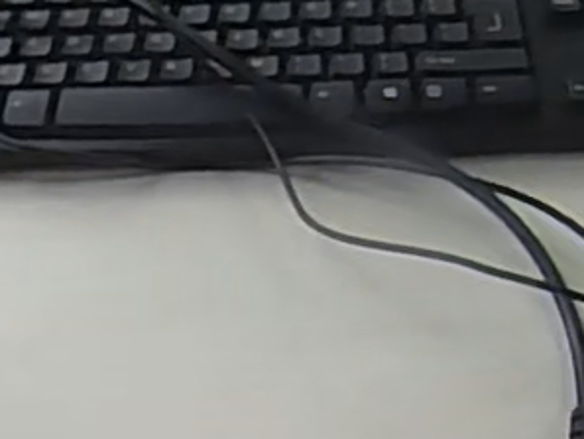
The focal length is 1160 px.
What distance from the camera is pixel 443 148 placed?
1.597 ft

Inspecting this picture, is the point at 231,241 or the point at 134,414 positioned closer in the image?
the point at 134,414

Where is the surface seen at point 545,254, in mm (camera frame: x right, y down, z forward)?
(98, 13, 451)

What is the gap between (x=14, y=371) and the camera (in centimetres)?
43.8

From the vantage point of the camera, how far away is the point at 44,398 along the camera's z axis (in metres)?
0.43

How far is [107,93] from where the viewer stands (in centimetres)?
50.3

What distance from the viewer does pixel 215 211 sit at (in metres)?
0.49

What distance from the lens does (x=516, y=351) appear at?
1.413ft

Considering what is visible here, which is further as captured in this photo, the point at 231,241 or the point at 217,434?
the point at 231,241

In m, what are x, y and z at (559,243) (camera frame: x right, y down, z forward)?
(0.105, 0.009, 0.455)

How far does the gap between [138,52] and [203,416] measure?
0.597 ft

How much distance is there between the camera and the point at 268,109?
495 millimetres

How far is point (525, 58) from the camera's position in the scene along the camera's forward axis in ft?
1.65

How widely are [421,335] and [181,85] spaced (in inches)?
6.19

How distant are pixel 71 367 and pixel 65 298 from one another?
1.31 inches

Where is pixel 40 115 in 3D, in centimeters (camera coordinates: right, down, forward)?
(-11.0, -4.5, 50.0)

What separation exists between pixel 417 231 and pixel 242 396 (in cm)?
10.2

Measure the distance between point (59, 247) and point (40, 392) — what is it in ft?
0.23

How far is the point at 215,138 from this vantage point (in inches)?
19.60
